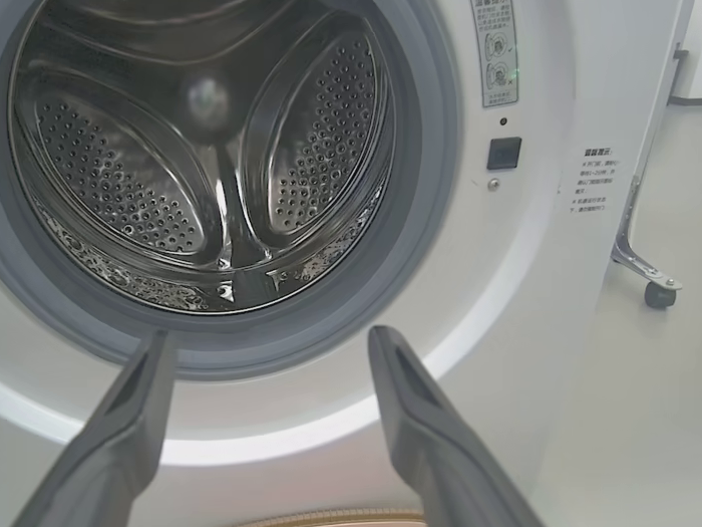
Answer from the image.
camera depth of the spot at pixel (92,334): 35 cm
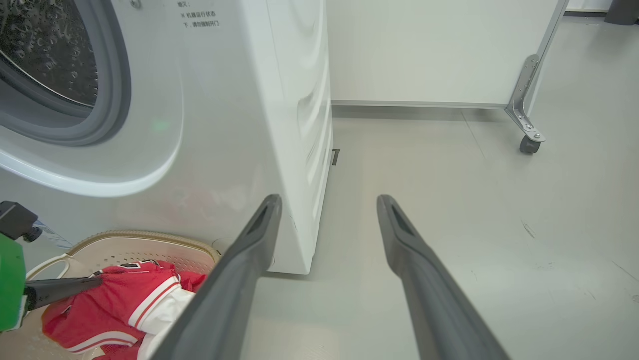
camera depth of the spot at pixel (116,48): 22 cm
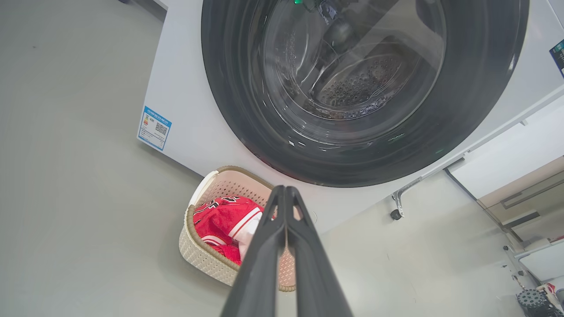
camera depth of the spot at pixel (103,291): 35 cm
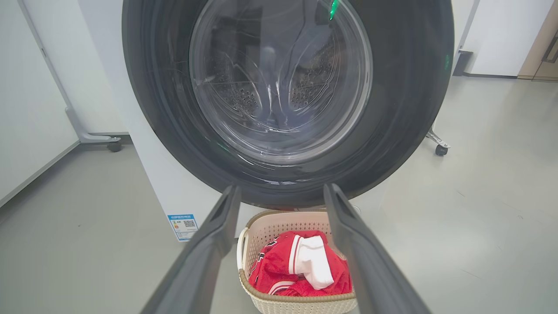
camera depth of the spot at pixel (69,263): 47 cm
